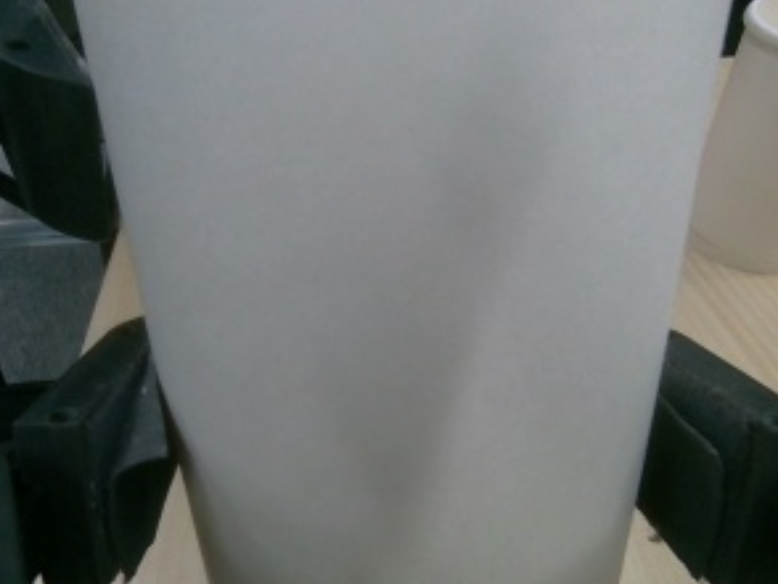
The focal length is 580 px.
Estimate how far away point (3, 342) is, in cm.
114.0
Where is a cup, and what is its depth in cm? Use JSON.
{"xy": [408, 292], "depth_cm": 5.2}
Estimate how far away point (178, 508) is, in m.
0.205
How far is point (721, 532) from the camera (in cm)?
6.9
